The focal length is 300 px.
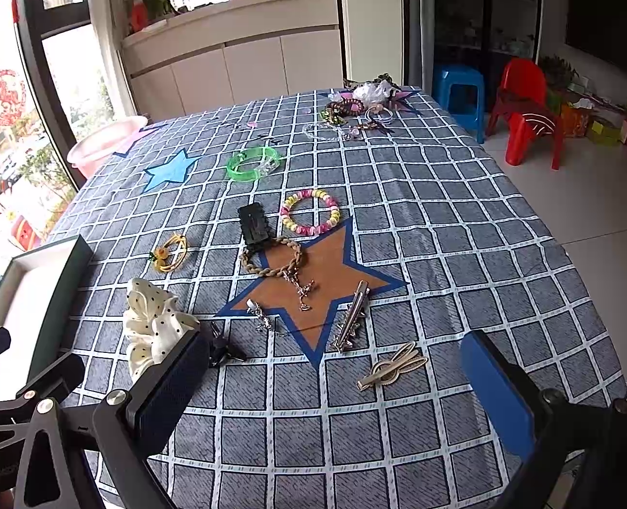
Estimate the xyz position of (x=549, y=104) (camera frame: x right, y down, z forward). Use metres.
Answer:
(1.546, -0.998, 1.318)

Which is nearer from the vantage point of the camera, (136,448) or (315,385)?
(136,448)

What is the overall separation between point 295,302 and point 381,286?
0.07 meters

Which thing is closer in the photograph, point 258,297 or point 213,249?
point 258,297

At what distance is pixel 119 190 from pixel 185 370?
48.2cm

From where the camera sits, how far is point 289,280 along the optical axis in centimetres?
26.2

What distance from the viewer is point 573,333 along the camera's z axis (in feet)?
0.60

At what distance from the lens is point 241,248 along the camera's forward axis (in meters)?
0.30

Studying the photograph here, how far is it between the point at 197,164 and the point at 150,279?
0.773ft

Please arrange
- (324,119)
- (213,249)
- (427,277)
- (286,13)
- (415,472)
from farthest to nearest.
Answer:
(286,13)
(324,119)
(213,249)
(427,277)
(415,472)

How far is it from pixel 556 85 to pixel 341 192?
8.117 feet

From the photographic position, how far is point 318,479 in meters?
0.15

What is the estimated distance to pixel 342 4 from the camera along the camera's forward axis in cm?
98.3

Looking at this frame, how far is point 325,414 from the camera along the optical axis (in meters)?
0.18

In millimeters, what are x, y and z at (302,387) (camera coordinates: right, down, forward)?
(-9, 96, 200)

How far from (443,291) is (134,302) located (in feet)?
0.85

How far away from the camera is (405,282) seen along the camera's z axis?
0.821ft

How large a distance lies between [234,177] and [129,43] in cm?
142.1

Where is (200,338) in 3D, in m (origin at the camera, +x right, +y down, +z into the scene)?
(-0.042, 0.031, 0.101)

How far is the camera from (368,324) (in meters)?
0.23

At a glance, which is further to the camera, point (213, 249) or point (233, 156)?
point (233, 156)

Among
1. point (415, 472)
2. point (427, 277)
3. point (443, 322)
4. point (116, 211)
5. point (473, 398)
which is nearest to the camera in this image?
point (415, 472)

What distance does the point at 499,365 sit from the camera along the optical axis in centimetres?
7.3
